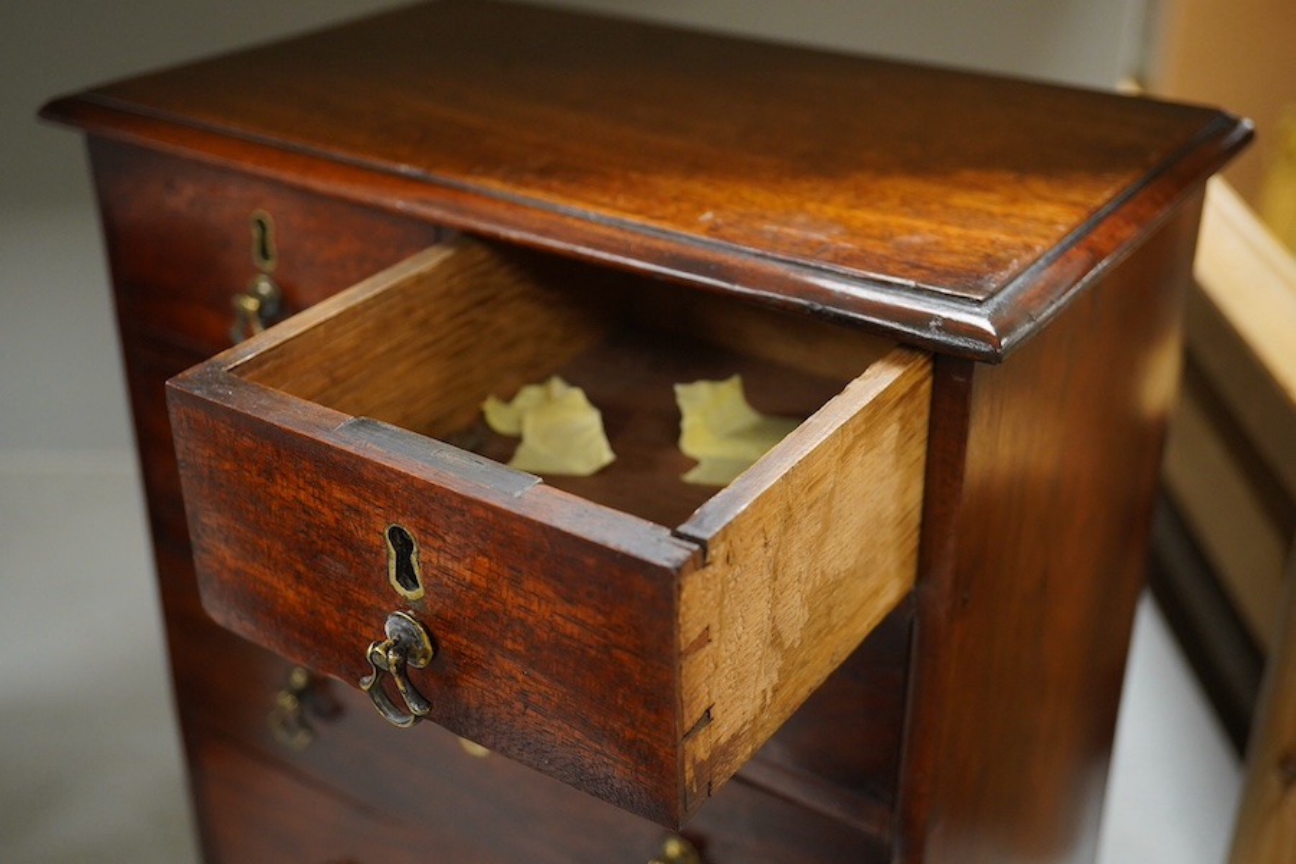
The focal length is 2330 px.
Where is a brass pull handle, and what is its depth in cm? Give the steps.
Location: (395, 666)
Edge pixels: (395, 725), (402, 612)
Size in pixels = √((402 - 395)² + (725 - 612)²) = 113 px
Real size ≈ 3.7 cm
Distance = focal length · real size / size in pixels = 2330 · 3.7 / 113 = 76.3 cm
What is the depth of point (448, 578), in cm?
74.7
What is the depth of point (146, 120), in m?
0.970
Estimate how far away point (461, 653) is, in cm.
76.0
